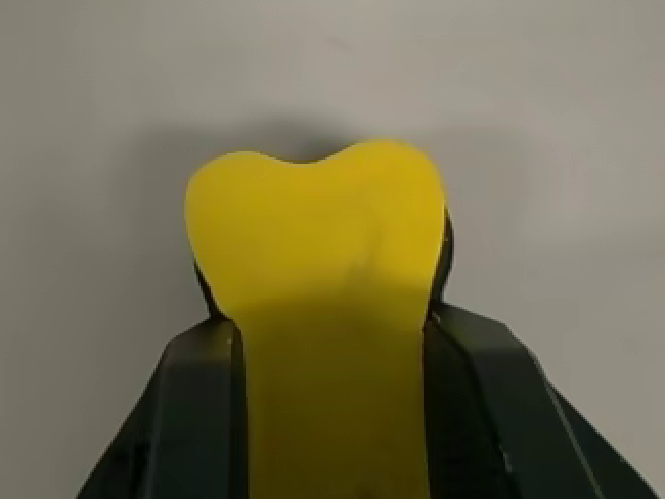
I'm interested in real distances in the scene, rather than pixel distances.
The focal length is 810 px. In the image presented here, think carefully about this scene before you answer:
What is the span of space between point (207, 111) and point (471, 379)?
5.4 cm

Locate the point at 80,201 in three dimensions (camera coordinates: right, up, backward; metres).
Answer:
(-0.035, 0.007, -0.109)

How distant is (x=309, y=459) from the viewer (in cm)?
9.0

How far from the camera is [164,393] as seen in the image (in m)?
0.072

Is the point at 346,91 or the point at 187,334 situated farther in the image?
the point at 346,91

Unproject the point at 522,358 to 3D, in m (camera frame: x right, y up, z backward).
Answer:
(0.018, -0.010, -0.079)

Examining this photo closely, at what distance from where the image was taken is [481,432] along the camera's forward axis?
72 millimetres

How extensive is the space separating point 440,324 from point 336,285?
1.2cm

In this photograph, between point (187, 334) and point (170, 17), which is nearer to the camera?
point (187, 334)

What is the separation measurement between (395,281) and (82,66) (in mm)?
52

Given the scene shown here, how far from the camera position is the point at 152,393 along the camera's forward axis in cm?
7.4

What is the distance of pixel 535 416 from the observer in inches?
2.82

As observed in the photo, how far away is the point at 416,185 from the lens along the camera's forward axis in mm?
94

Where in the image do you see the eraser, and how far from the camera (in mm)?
[326,448], 90 mm

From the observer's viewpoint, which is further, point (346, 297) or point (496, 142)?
point (496, 142)

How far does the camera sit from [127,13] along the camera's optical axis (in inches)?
4.18

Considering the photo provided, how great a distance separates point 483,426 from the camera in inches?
2.84
